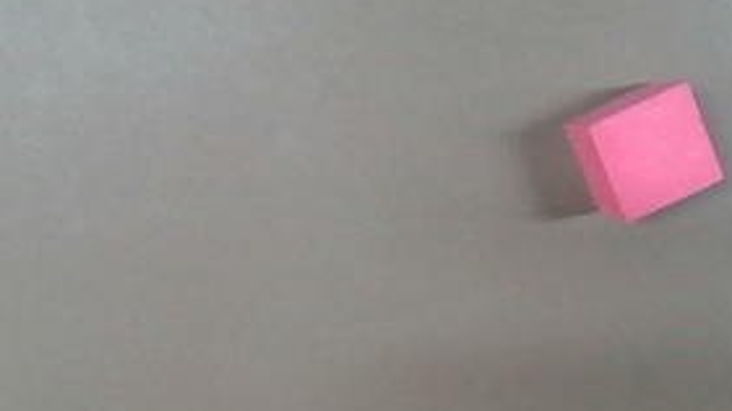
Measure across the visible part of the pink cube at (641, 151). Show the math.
Physical size ≈ 7.1 cm
Endpoints: (584, 175), (704, 125)
Apparent size = √((704 - 584)² + (175 - 125)²) = 130 px
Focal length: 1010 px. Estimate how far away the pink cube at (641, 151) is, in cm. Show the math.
Distance = focal length × physical size / apparent size = 1010 × 7.1 / 130 = 55.2 cm
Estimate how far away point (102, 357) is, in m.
0.640
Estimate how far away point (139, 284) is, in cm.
63.1
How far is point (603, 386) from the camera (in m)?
0.644
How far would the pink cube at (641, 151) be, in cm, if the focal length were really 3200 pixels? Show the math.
Distance = focal length × physical size / apparent size = 3200 × 7.1 / 130 = 174.8 cm
